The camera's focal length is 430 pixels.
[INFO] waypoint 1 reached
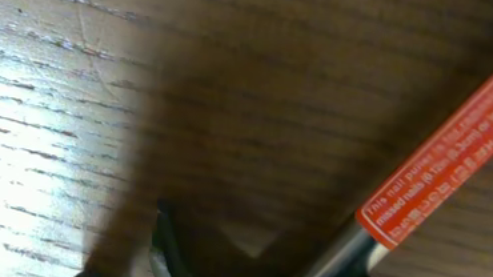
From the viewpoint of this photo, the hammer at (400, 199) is 8 centimetres away.
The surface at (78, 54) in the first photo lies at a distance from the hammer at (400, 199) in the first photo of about 6 centimetres.
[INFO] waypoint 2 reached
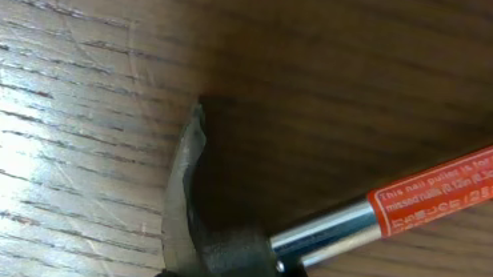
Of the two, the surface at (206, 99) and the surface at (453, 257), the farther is the surface at (453, 257).
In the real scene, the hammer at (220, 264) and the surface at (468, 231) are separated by 6 centimetres, point to point.
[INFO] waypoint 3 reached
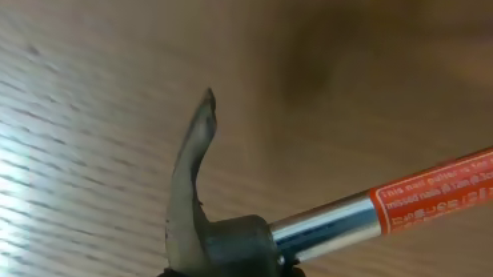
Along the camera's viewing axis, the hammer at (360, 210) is 9 centimetres out.
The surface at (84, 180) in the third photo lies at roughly 16 centimetres from the camera.
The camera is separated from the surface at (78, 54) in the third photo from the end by 8 centimetres.
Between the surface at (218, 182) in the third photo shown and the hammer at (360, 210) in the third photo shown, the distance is 8 centimetres.
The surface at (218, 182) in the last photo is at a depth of 17 centimetres.
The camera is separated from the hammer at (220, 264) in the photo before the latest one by 8 centimetres.
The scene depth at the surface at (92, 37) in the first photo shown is 8 centimetres.
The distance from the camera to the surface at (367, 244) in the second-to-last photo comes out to 10 centimetres.
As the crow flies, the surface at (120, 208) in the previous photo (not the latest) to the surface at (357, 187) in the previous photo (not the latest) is 5 centimetres.
